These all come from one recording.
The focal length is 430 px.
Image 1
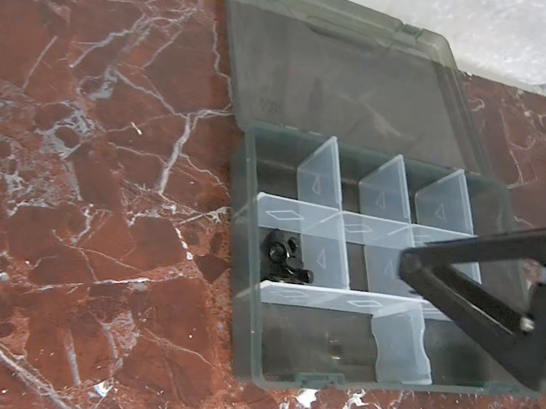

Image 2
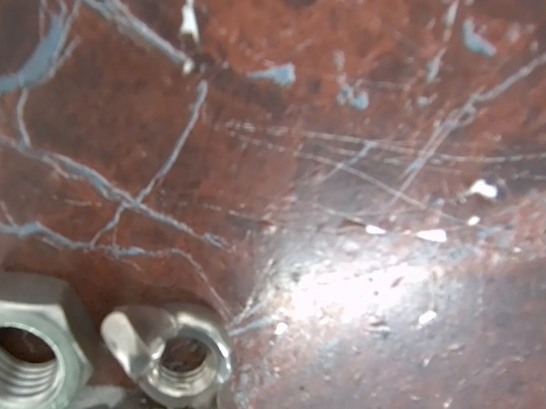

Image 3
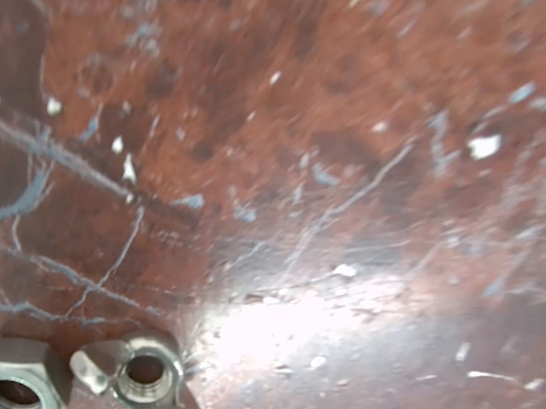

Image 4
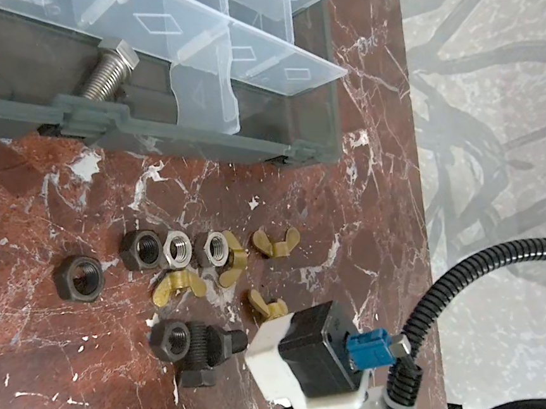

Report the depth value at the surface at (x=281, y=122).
The surface at (x=281, y=122) appears at a camera distance of 41.3 cm.
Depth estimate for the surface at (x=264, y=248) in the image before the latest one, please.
Judging by eye, the surface at (x=264, y=248) in the image before the latest one is 10.9 cm from the camera.
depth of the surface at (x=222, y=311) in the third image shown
Looking through the camera, the surface at (x=222, y=311) in the third image shown is about 11.0 cm away.
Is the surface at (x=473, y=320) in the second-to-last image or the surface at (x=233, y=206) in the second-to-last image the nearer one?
Weighing the surface at (x=473, y=320) in the second-to-last image against the surface at (x=233, y=206) in the second-to-last image for camera distance, the nearer is the surface at (x=233, y=206) in the second-to-last image.
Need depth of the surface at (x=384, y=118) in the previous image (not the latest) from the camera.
The photo places the surface at (x=384, y=118) in the previous image (not the latest) at a depth of 11.1 cm.
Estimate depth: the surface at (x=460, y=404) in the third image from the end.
The estimated depth of the surface at (x=460, y=404) in the third image from the end from the camera is 10.7 cm.
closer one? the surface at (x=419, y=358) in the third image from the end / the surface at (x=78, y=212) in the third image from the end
Of the two, the surface at (x=419, y=358) in the third image from the end and the surface at (x=78, y=212) in the third image from the end, the one nearest the camera is the surface at (x=78, y=212) in the third image from the end.
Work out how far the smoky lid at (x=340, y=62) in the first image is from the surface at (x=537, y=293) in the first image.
The 3D distance between the smoky lid at (x=340, y=62) in the first image and the surface at (x=537, y=293) in the first image comes to 36.1 cm.
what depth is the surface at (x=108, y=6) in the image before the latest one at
The distance from the camera to the surface at (x=108, y=6) in the image before the latest one is 8.8 cm.
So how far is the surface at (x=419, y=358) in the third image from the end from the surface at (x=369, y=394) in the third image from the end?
A straight line from the surface at (x=419, y=358) in the third image from the end to the surface at (x=369, y=394) in the third image from the end would be 1.3 cm long.
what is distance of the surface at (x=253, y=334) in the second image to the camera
The z-distance from the camera to the surface at (x=253, y=334) in the second image is 8.8 cm.
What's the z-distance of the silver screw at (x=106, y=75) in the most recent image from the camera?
The silver screw at (x=106, y=75) in the most recent image appears at a camera distance of 24.0 cm.
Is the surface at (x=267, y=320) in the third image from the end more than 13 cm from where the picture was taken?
No.
